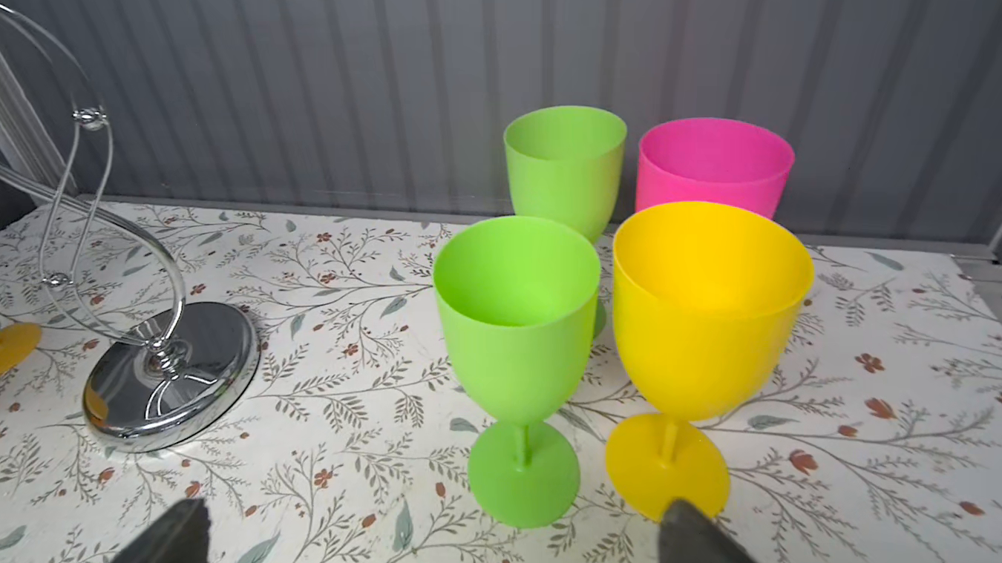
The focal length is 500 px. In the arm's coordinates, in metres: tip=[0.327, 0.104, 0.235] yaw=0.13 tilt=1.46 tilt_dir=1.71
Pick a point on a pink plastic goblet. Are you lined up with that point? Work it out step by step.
Pink plastic goblet: pixel (704, 161)
Spot straight below the gripper: below the picture
Error right in the picture ≈ 0.187 m
Error up in the picture ≈ 0.266 m
Picture right, in the arm's axes = (cos(yaw), sin(yaw)) = (cos(0.13), sin(0.13)) = (0.992, 0.130)
Picture up, in the arm's axes = (-sin(yaw), cos(yaw)) = (-0.130, 0.992)
Move = error right × picture right + error up × picture up = 0.187 × (0.992, 0.130) + 0.266 × (-0.130, 0.992) = (0.151, 0.288) m
Target = tip + move = (0.327, 0.104) + (0.151, 0.288) = (0.478, 0.392) m
Length of the move = √(0.151² + 0.288²) = 0.325 m
Lined up (within 0.02 m)? 0.325 ≥ 0.02, so no
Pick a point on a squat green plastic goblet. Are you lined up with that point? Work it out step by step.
Squat green plastic goblet: pixel (516, 268)
Spot straight below the gripper: below the picture
Error right in the picture ≈ 0.043 m
Error up in the picture ≈ 0.183 m
Picture right, in the arm's axes = (cos(yaw), sin(yaw)) = (cos(0.13), sin(0.13)) = (0.992, 0.130)
Picture up, in the arm's axes = (-sin(yaw), cos(yaw)) = (-0.130, 0.992)
Move = error right × picture right + error up × picture up = 0.043 × (0.992, 0.130) + 0.183 × (-0.130, 0.992) = (0.019, 0.187) m
Target = tip + move = (0.327, 0.104) + (0.019, 0.187) = (0.346, 0.291) m
Length of the move = √(0.019² + 0.187²) = 0.188 m
Lined up (within 0.02 m)? 0.188 ≥ 0.02, so no
